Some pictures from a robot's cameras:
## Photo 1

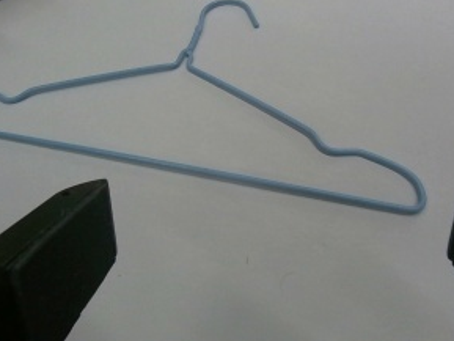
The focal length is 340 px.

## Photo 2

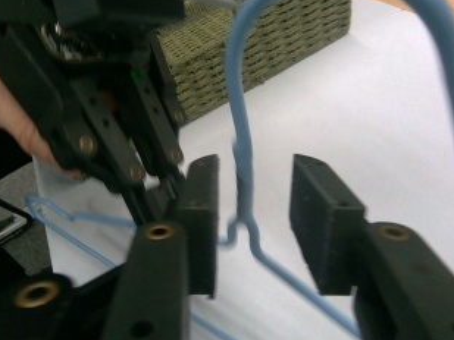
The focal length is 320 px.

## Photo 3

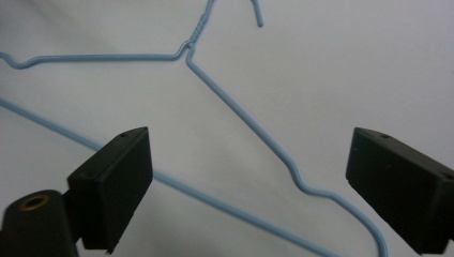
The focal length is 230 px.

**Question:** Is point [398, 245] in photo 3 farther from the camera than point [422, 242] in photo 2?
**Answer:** yes

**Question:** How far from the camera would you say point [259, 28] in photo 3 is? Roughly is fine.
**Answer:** 22 cm

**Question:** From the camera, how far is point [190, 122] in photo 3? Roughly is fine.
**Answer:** 19 cm

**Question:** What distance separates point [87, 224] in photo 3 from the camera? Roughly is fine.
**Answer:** 6 cm

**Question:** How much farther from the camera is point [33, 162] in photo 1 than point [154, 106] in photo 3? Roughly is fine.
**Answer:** 7 cm

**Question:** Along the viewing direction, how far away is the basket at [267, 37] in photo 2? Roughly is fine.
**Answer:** 35 cm

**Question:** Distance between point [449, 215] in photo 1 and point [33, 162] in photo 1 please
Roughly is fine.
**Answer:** 30 cm

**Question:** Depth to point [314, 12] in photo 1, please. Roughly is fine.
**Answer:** 32 cm

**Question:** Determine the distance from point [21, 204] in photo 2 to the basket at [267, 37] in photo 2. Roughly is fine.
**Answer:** 128 cm

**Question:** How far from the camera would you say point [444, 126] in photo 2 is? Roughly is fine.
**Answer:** 28 cm

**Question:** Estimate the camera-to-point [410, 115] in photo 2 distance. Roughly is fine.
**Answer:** 30 cm

